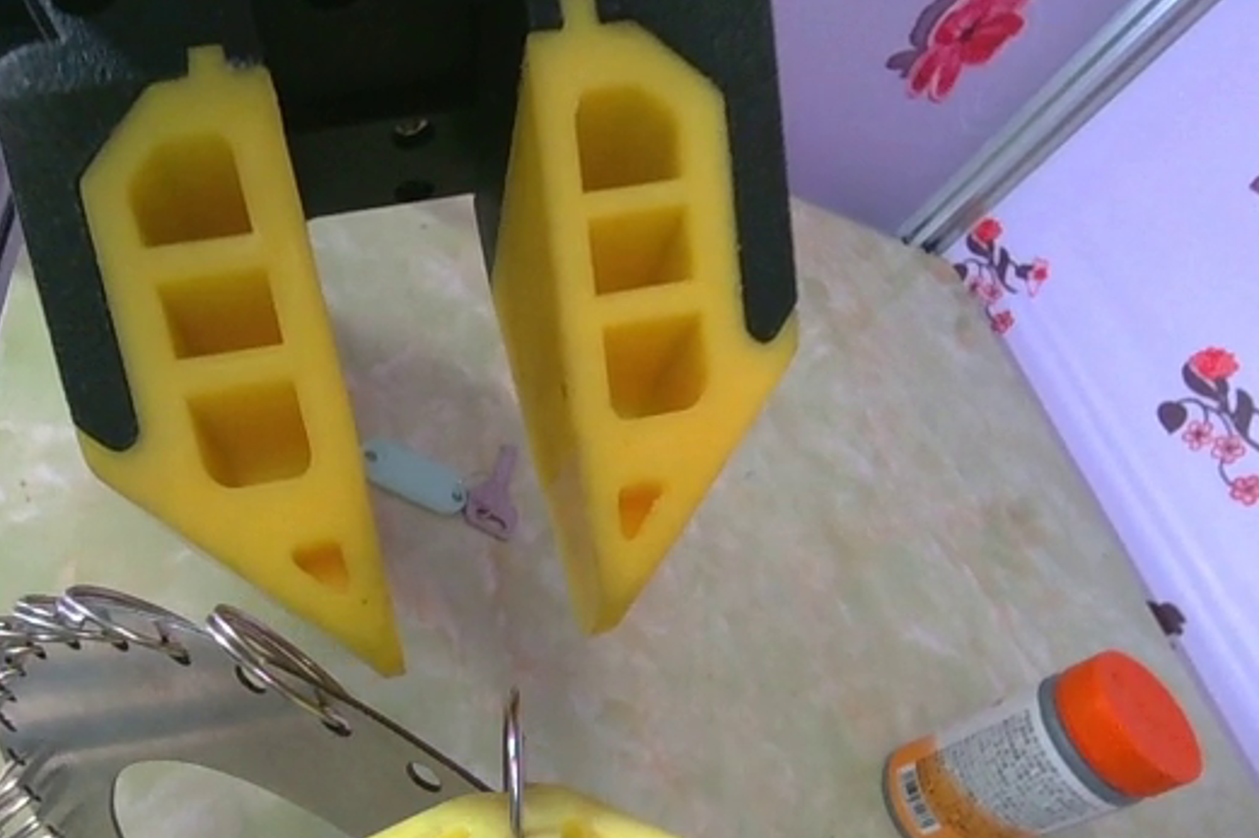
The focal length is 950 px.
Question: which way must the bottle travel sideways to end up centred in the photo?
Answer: Left.

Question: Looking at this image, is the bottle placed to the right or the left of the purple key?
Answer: Right.

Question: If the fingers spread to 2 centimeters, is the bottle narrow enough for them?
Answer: No.

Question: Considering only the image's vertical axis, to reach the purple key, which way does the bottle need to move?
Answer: Up.

